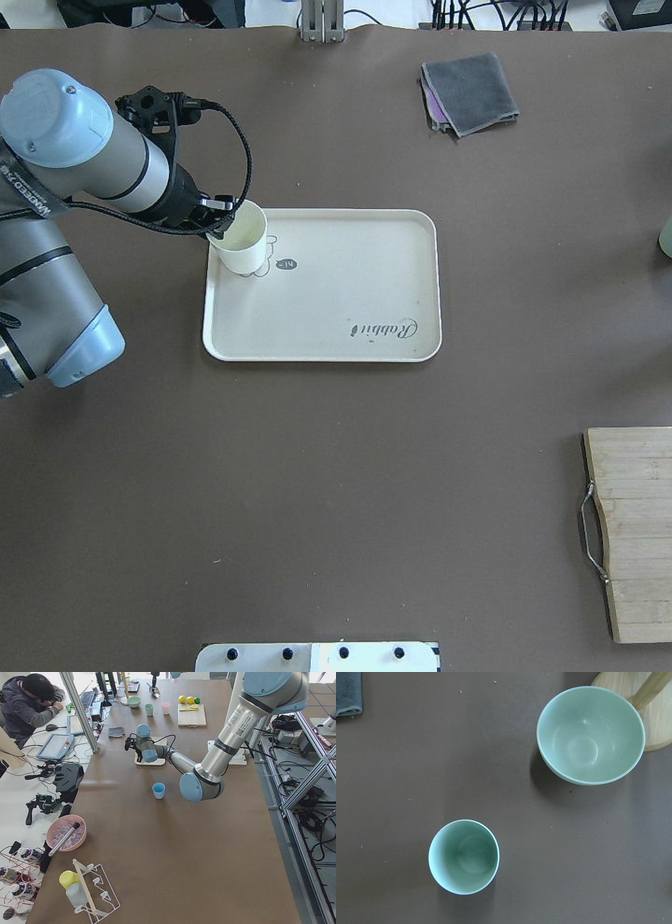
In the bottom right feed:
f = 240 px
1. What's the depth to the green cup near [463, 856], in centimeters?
33.6 centimeters
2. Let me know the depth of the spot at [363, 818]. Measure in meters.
0.356 meters
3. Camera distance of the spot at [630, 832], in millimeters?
335 millimeters
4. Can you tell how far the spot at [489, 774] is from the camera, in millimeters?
361 millimeters
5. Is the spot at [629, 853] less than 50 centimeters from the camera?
yep
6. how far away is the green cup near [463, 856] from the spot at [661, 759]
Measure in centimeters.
31.8 centimeters
